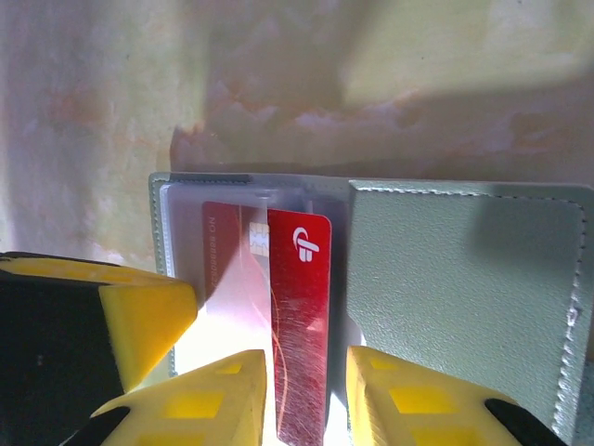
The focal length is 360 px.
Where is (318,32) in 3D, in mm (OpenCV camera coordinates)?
(6, -59, 111)

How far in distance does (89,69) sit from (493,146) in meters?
0.199

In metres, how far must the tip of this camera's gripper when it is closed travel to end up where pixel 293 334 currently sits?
0.026

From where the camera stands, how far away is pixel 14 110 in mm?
257

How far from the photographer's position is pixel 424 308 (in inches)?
3.85

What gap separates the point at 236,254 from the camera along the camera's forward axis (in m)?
0.129

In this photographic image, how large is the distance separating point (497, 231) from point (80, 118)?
8.60 inches

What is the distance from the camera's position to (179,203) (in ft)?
0.477

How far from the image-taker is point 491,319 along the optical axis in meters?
0.088

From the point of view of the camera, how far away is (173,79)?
0.153m

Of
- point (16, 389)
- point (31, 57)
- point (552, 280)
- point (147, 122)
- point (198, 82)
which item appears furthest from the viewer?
point (31, 57)

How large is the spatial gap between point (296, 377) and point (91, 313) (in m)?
0.068

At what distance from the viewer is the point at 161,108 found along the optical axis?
161 millimetres

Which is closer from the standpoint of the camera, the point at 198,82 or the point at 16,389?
the point at 16,389

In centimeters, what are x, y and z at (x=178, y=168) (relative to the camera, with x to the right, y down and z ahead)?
(-5.4, -2.5, 16.1)

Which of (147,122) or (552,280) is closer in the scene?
(552,280)

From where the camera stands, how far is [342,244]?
0.114 m

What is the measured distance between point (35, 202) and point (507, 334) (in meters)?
0.305

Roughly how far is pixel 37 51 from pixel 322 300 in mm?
241

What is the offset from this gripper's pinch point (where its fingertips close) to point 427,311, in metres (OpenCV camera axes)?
(0.033, -0.013, 0.005)

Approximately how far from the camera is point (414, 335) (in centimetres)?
10.1

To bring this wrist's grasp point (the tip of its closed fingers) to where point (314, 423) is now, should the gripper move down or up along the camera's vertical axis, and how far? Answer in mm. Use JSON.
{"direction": "down", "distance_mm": 31}

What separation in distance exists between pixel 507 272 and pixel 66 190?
24.9 cm

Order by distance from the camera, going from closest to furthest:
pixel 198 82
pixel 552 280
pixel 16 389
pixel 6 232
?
pixel 552 280 < pixel 16 389 < pixel 198 82 < pixel 6 232

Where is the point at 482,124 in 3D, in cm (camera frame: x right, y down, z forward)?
(4.5, -2.5, 8.9)

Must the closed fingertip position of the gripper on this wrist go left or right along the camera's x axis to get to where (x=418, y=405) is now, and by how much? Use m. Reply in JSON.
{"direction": "right", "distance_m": 0.022}

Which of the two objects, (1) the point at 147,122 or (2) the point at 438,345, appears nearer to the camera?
(2) the point at 438,345
